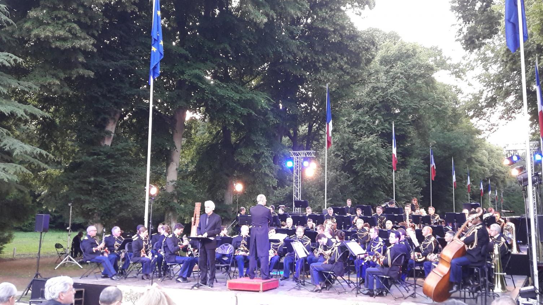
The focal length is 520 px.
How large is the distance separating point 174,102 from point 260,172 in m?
5.83

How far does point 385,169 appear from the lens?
35.1m

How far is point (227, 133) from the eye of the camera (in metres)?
26.6

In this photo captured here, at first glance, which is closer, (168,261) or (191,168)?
(168,261)

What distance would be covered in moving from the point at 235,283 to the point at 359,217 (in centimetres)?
711

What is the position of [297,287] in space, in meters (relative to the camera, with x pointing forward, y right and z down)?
(12.04, 0.61, 3.12)

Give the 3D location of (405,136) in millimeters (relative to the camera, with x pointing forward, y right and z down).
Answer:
(39458, 10399, -1228)

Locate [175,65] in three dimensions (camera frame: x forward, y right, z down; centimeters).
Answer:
(2193, -404, -369)

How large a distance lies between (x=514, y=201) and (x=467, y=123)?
23.1 meters

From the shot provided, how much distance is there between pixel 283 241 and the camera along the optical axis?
1317 centimetres

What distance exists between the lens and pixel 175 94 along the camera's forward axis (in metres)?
21.7

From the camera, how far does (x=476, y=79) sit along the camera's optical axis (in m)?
29.0

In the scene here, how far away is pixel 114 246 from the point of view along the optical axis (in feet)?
46.8

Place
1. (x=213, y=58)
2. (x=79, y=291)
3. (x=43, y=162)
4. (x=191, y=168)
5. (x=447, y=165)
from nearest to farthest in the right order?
(x=79, y=291)
(x=43, y=162)
(x=213, y=58)
(x=191, y=168)
(x=447, y=165)

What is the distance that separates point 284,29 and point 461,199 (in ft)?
100

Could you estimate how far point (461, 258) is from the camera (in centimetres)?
972

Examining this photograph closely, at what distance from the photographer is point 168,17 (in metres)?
23.4

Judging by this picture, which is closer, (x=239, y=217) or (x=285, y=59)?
(x=239, y=217)

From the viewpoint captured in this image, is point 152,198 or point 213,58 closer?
point 152,198

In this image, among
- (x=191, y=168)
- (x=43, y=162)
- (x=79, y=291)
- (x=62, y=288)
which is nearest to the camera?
(x=62, y=288)

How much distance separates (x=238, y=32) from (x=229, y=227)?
29.7ft

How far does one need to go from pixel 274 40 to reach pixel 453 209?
84.5 feet

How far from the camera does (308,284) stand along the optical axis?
12553 millimetres
